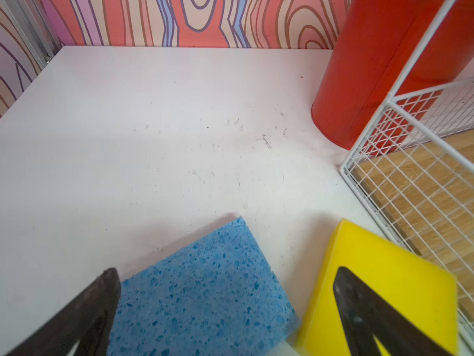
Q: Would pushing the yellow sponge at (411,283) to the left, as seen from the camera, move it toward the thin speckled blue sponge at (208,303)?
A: yes
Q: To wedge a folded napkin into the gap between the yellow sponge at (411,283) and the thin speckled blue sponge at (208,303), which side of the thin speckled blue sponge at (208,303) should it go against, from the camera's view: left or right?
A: right
